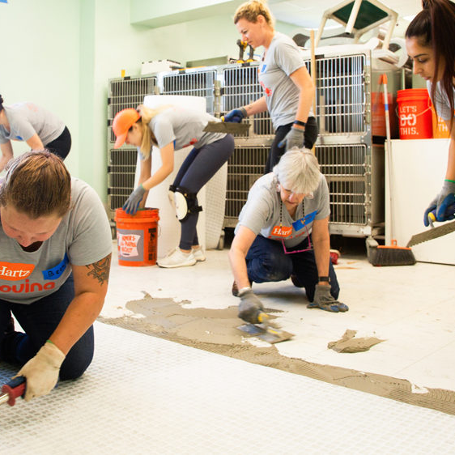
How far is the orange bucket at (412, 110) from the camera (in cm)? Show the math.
Edge pixels: (414, 88), (414, 139)
True span ≈ 34.4 cm
Span in the image = 139 - 88 = 51 px
Focal length ≈ 570 px
Depth = focal length × true span / span in the image = 570 × 34.4 / 51 = 384.5 cm
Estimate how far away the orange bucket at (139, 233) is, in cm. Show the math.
Edge pixels: (140, 209), (140, 266)
True span ≈ 37.1 cm
Span in the image = 266 - 209 = 57 px
Depth = focal length × true span / span in the image = 570 × 37.1 / 57 = 371.0 cm
